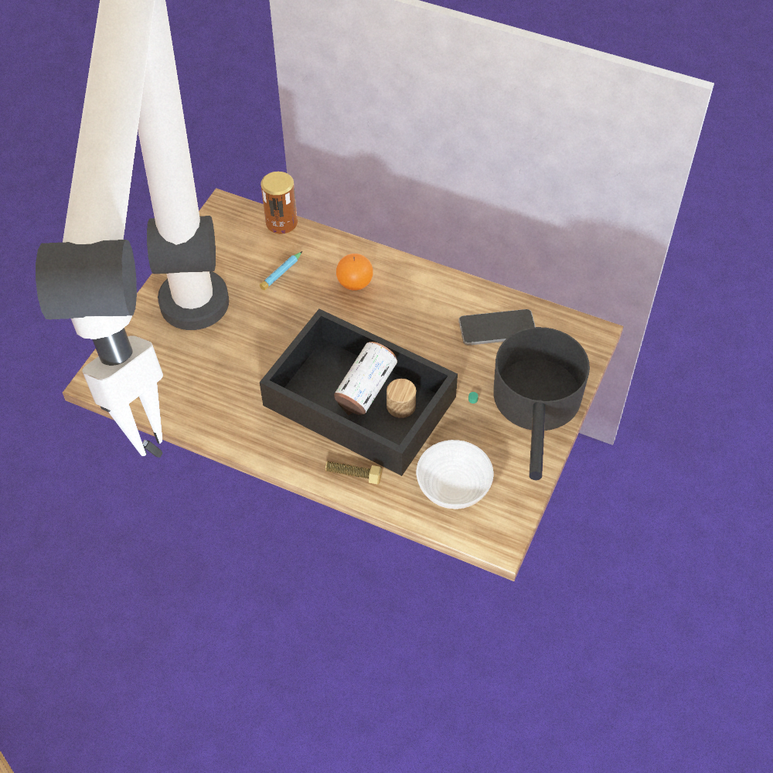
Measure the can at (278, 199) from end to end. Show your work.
Physical size: about 13.1 cm
Endpoints: (276, 171), (282, 233)
Apparent size = sqrt((282 - 276)^2 + (233 - 171)^2) = 62 px
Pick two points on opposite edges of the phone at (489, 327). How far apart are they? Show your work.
Physical size: about 14.4 cm
Endpoints: (461, 331), (534, 323)
Apparent size = sqrt((534 - 461)^2 + (331 - 323)^2) = 73 px
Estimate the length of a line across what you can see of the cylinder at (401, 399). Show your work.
Physical size: about 7.1 cm
Endpoints: (401, 379), (401, 417)
Apparent size = 417 - 379 = 38 px
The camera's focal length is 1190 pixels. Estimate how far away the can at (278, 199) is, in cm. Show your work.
Distance from the camera = focal length * physical size / apparent size = 1190 * 13.1 / 62 = 251.4 cm
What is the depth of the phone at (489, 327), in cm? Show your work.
Distance from the camera = focal length * physical size / apparent size = 1190 * 14.4 / 73 = 234.7 cm
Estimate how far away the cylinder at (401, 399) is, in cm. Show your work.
Distance from the camera = focal length * physical size / apparent size = 1190 * 7.1 / 38 = 222.3 cm
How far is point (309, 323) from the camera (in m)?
2.231
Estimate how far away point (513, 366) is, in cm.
225.9
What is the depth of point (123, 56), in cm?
170.9
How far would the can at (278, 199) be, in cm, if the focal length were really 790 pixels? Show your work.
Distance from the camera = focal length * physical size / apparent size = 790 * 13.1 / 62 = 166.9 cm
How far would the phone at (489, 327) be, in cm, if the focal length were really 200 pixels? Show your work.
Distance from the camera = focal length * physical size / apparent size = 200 * 14.4 / 73 = 39.5 cm
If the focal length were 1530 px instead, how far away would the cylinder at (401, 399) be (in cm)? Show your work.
Distance from the camera = focal length * physical size / apparent size = 1530 * 7.1 / 38 = 285.9 cm
